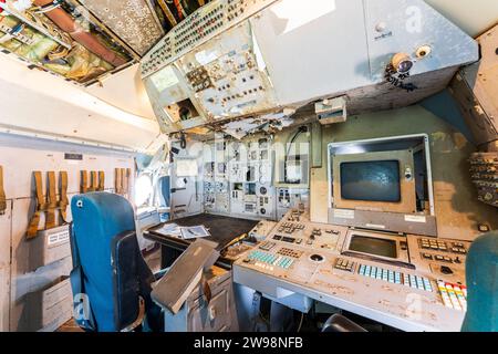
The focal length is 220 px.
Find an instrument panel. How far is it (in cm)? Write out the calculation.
Position in the image: (360, 274)
Edge pixels: (242, 254), (464, 294)
Size in the image = sqrt((464 - 242)^2 + (294 - 254)^2) = 226 px
Physical size: about 90.8 cm
Depth = focal length * physical size / size in the image = 220 * 90.8 / 226 = 88.4 cm
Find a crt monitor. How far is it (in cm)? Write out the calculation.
Position in the image: (374, 181)
Edge pixels: (332, 179), (414, 184)
Size in the image = sqrt((414 - 332)^2 + (184 - 179)^2) = 82 px
Physical size: about 45.8 cm
Depth = focal length * physical size / size in the image = 220 * 45.8 / 82 = 122.9 cm
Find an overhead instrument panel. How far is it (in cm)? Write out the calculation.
Position in the image: (228, 75)
Edge pixels: (206, 43), (253, 112)
Size in the image = sqrt((253 - 206)^2 + (112 - 43)^2) = 83 px
Physical size: about 46.0 cm
Depth = focal length * physical size / size in the image = 220 * 46.0 / 83 = 121.9 cm
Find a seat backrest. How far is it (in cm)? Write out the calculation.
Position in the image: (107, 259)
Edge pixels: (96, 193), (120, 330)
Size in the image = sqrt((120 - 96)^2 + (330 - 193)^2) = 139 px
Physical size: about 59.1 cm
Depth = focal length * physical size / size in the image = 220 * 59.1 / 139 = 93.5 cm
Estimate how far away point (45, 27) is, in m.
1.106
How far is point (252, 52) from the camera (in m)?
1.106
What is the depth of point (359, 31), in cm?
91.9
